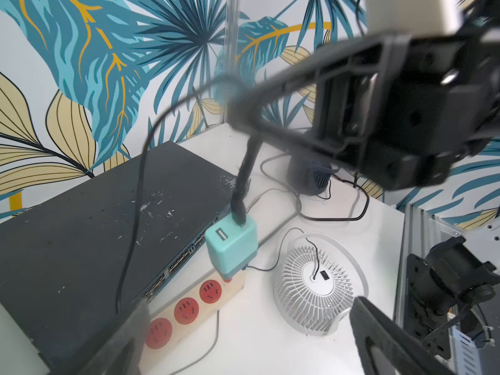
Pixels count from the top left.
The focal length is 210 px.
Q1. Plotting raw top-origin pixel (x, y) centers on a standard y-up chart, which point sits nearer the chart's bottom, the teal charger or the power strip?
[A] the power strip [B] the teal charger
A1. [B]

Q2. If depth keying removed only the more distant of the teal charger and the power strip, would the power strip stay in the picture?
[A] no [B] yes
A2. [A]

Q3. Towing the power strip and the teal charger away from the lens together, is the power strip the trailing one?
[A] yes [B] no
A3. [B]

